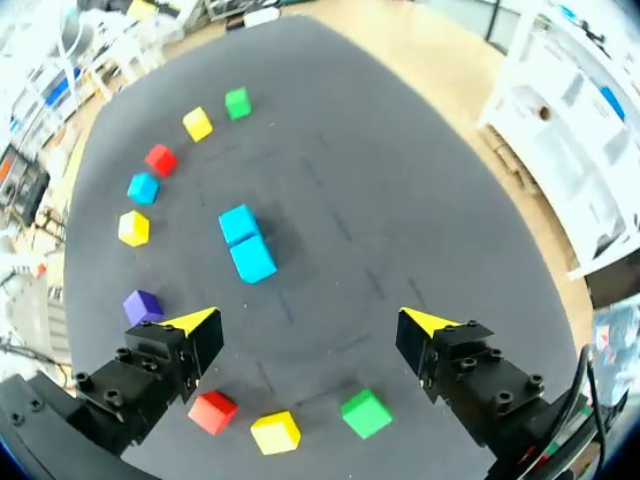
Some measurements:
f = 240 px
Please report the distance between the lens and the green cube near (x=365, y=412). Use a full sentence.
Measured from the camera, the green cube near (x=365, y=412) is 155 millimetres away.
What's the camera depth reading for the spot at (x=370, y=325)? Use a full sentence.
From where the picture was taken, the spot at (x=370, y=325) is about 209 millimetres away.
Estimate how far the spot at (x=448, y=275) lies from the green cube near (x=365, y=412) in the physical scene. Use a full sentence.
Between the green cube near (x=365, y=412) and the spot at (x=448, y=275), the distance is 149 millimetres.
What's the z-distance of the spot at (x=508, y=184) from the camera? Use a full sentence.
From the lens, the spot at (x=508, y=184) is about 1031 millimetres away.
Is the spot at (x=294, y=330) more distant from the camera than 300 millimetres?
no
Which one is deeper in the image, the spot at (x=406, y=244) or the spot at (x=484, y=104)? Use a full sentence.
Between the spot at (x=406, y=244) and the spot at (x=484, y=104), the one that lies farther from the camera is the spot at (x=484, y=104).
